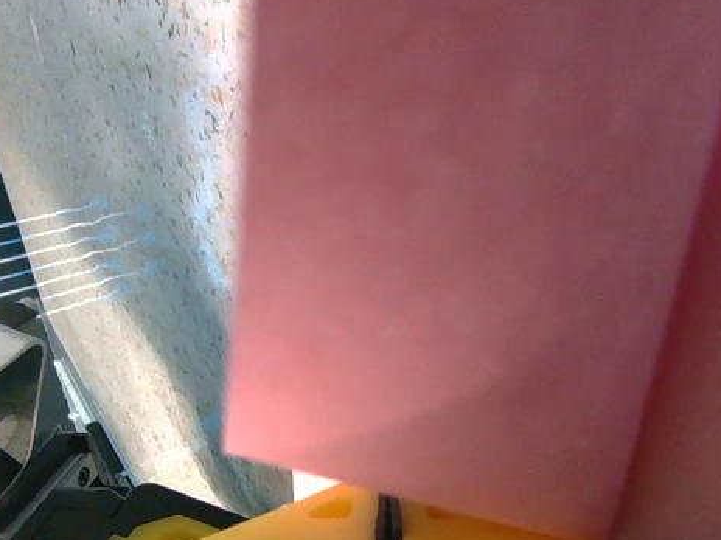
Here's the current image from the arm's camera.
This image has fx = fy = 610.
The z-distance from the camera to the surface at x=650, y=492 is 59 mm.
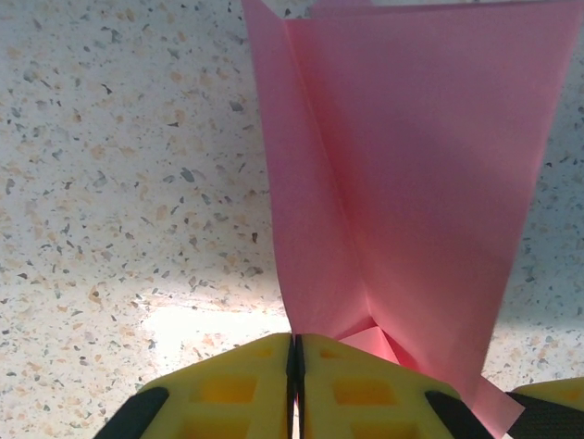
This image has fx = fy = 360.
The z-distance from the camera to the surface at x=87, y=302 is 121 mm.
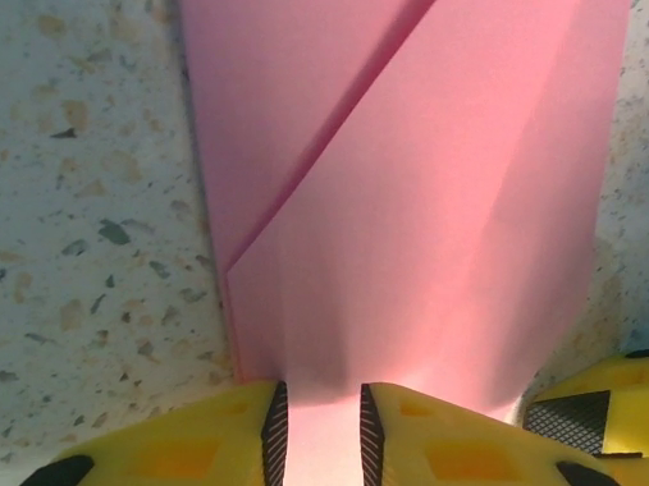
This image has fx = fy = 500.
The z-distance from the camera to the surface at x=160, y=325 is 85 mm.
